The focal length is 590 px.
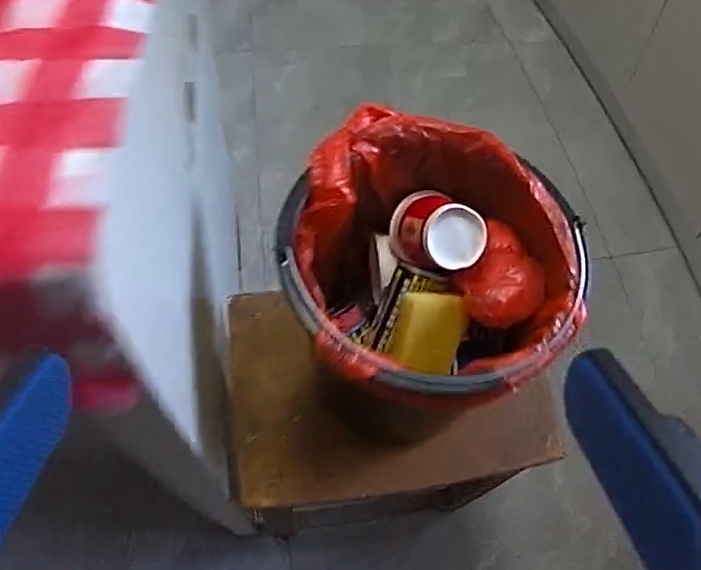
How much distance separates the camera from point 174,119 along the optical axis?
396mm

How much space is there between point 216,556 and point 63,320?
852 mm

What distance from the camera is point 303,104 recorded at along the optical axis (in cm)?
144.8

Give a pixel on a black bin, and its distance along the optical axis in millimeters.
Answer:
(430, 399), 397 millimeters

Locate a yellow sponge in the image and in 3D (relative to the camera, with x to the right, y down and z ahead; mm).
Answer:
[419, 332], at (56, 39, 479)

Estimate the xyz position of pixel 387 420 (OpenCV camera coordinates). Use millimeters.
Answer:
(35, 127, 545)

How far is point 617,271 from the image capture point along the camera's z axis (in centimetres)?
126.4

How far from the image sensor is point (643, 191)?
1.391 m

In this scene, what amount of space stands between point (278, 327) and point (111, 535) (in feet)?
1.884

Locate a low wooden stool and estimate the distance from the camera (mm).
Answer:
[271, 442], 600 mm

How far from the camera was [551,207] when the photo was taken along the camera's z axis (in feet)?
1.520

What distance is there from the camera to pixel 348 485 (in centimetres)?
58.6

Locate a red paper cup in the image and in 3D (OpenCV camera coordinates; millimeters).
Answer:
[430, 225], at (64, -47, 469)

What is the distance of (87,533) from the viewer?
903 millimetres

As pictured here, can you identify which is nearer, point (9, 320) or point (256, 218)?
point (9, 320)

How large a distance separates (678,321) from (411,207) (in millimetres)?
993

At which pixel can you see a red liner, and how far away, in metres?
(378, 154), 0.492 metres

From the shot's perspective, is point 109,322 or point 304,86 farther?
point 304,86

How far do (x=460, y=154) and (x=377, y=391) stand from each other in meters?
0.222

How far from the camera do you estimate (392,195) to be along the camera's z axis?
21.06 inches

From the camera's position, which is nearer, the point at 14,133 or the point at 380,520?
the point at 14,133

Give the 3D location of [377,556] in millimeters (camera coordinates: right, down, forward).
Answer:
(51, 469, 943)
